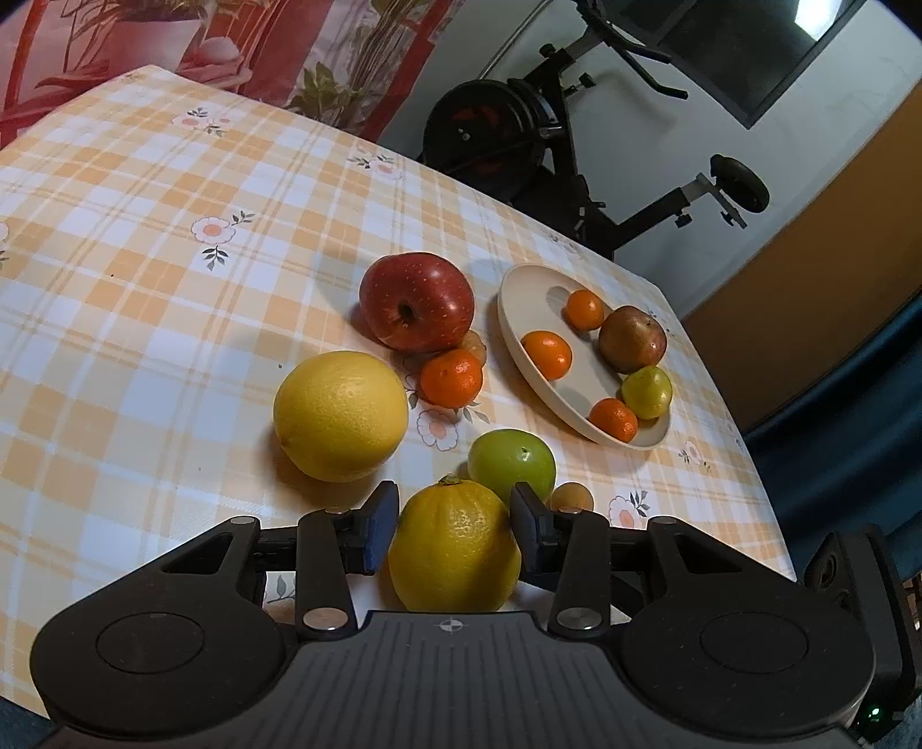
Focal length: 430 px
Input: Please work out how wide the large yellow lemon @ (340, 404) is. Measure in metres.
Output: Roughly 0.056 metres
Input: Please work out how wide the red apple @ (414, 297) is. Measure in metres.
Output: Roughly 0.065 metres
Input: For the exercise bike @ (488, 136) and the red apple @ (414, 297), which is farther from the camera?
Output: The exercise bike
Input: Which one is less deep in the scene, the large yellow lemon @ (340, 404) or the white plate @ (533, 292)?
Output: The large yellow lemon
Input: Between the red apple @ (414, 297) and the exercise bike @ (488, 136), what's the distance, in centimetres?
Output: Roughly 128.9 centimetres
